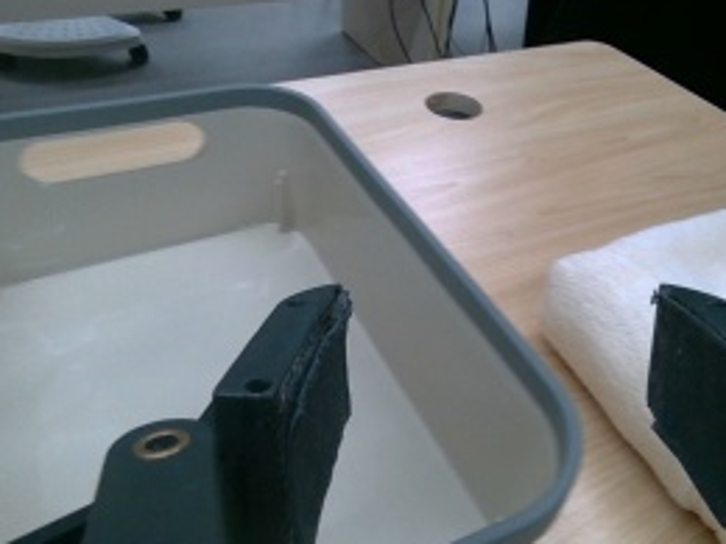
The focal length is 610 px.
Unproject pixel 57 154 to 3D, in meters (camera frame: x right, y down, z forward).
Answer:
(-0.183, -0.070, 0.394)

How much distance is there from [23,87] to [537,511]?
6.150 feet

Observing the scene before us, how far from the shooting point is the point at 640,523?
9.51 inches

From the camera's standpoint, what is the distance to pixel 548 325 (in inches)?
11.57

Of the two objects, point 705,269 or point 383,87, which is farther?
point 383,87

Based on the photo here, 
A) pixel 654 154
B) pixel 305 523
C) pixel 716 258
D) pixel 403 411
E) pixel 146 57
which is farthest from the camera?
pixel 146 57

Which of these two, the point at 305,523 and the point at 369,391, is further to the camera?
the point at 369,391

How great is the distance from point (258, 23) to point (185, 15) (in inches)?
9.38

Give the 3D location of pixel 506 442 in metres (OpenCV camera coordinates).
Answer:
(0.051, 0.061, 0.210)

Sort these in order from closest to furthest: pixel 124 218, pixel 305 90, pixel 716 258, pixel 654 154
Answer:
pixel 716 258 < pixel 124 218 < pixel 654 154 < pixel 305 90

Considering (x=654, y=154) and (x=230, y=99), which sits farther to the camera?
(x=654, y=154)

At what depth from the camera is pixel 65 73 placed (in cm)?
176.2

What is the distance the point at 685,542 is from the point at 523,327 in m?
0.132

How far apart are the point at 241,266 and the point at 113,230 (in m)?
0.068

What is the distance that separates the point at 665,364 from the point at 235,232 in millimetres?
310

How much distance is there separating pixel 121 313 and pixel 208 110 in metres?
0.113

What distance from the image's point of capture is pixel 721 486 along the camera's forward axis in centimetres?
7.5

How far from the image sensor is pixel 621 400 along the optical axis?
250 millimetres

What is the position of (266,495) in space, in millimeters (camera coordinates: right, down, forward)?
(-11, 27, 74)

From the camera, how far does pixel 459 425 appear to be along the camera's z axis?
24.3cm

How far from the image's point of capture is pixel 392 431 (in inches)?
10.72

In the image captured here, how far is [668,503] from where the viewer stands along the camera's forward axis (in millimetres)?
248

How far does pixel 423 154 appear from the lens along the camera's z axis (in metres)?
0.456
